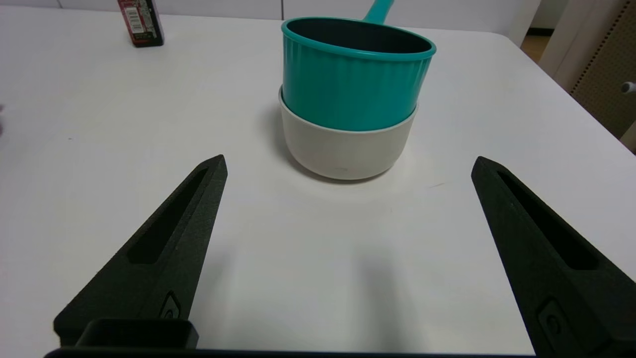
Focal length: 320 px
90 mm: is the saucepan at [353, 84] farther than that from the camera?
Yes
For this image, determine the depth of the surface at [119, 307].
Roughly 66 mm
I'd like the distance from the camera to the bowl at [342, 149].
Roughly 229 mm
Give the depth of the surface at [562, 285] relative to the camera.
Roughly 76 mm
Looking at this photo, what's the depth of the surface at [348, 102]?
Roughly 208 mm
Let me check the distance from the saucepan at [353, 84] to the surface at [119, 307].
Roughly 171 mm
How far off is the surface at [434, 309] from whoever took this picture?
Roughly 186 mm
